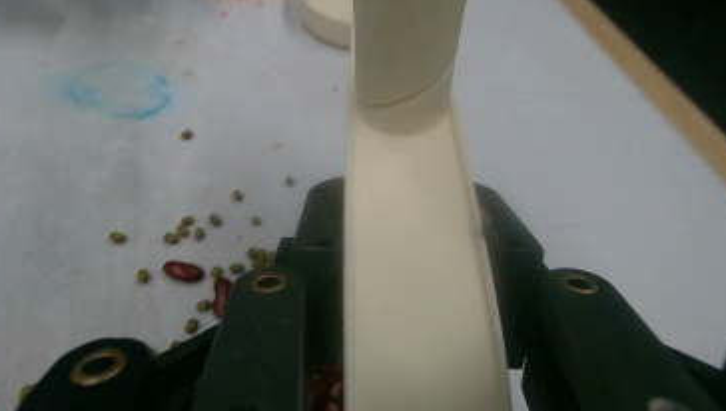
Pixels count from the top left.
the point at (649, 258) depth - 9 inches.
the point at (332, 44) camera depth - 12 inches.
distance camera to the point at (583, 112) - 13 inches.
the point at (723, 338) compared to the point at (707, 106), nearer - The point at (723, 338).
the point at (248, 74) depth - 10 inches.
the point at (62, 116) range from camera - 8 inches.
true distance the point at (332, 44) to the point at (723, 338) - 11 inches.
